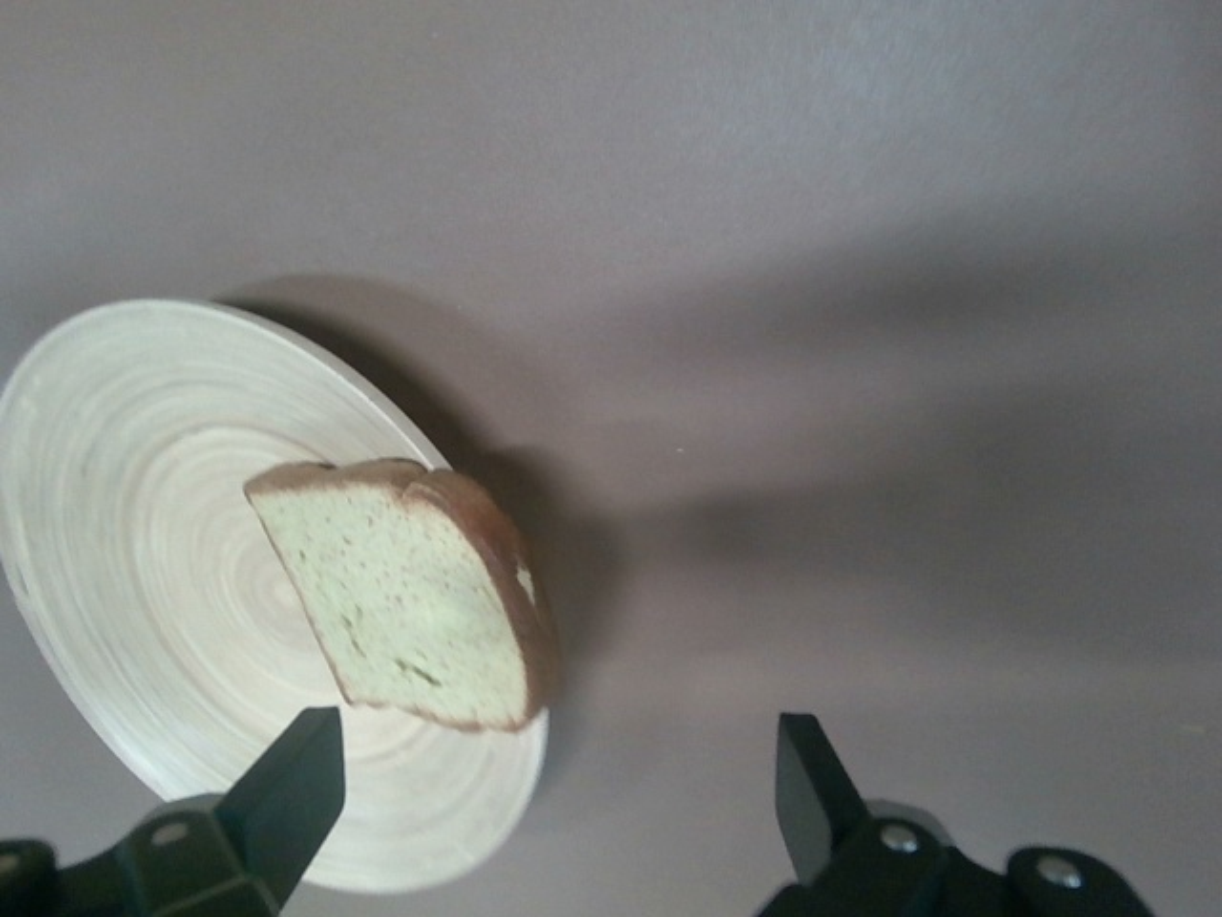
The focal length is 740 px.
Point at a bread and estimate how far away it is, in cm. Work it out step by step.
Pixel: (405, 562)
Edges: (358, 464), (488, 729)
Size in the image = √((488 − 358)² + (729 − 464)²) = 295 px
Real size ≈ 11.4 cm
Distance from the camera = focal length × real size / size in the image = 740 × 11.4 / 295 = 28.6 cm
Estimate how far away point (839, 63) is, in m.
0.219
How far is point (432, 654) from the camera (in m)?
0.290
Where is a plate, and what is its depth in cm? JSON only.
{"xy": [142, 411], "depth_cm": 33.3}
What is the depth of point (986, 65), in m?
0.207
